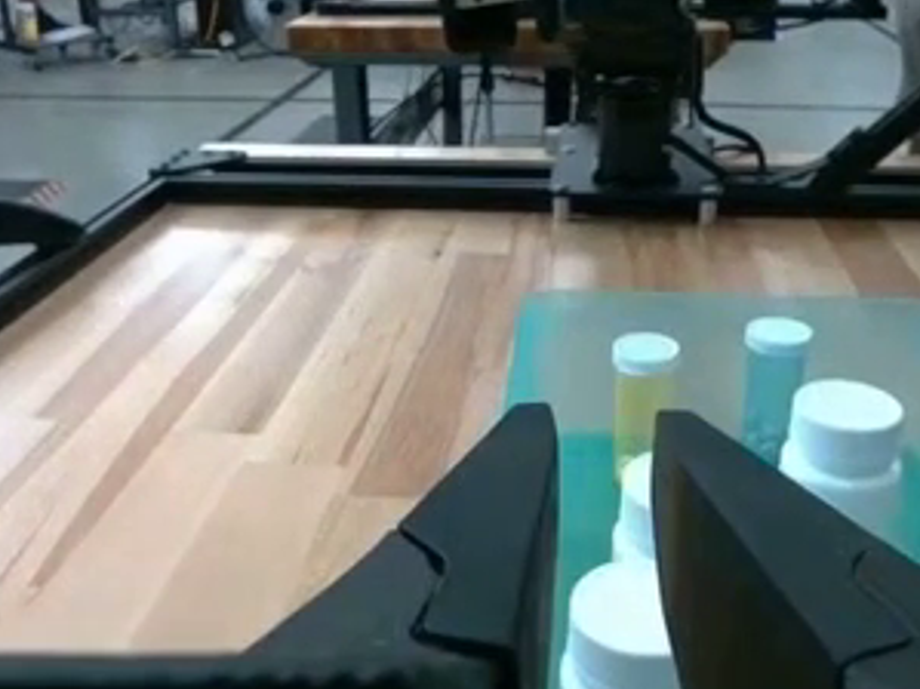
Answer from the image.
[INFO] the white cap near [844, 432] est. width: 3.5 cm
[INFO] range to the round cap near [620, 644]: 23.6 cm
